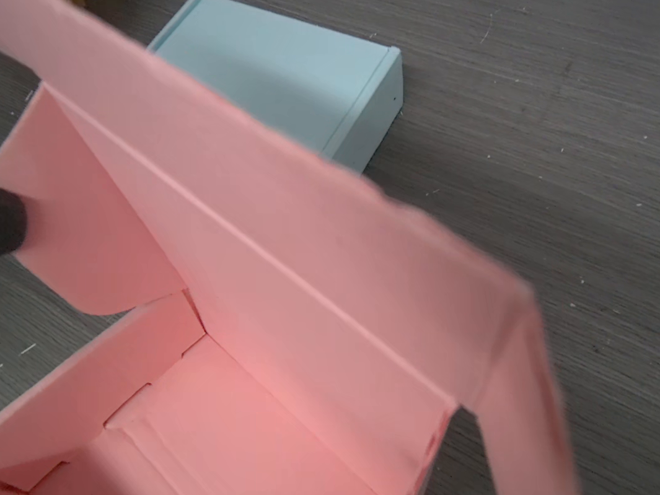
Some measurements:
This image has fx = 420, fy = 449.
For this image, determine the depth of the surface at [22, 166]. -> about 5.5 in
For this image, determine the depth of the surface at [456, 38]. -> about 12.1 in
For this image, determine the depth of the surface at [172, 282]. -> about 7.6 in
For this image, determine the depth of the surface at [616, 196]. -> about 8.8 in
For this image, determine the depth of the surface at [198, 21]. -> about 11.9 in
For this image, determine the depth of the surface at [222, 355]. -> about 9.0 in
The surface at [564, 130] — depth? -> about 9.9 in
